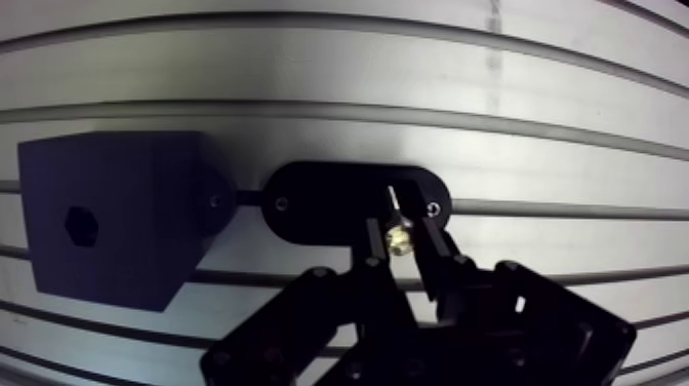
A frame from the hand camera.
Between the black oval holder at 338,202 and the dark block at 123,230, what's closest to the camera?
The dark block is nearer the lens.
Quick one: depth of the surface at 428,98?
Somewhere near 8.2 inches.
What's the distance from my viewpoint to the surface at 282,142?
Depth: 8.4 inches.
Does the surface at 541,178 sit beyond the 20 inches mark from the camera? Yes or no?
no
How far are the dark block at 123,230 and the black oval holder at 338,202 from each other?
My estimate is 4.3 inches.
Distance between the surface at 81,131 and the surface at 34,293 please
It comes to 5.3 inches.
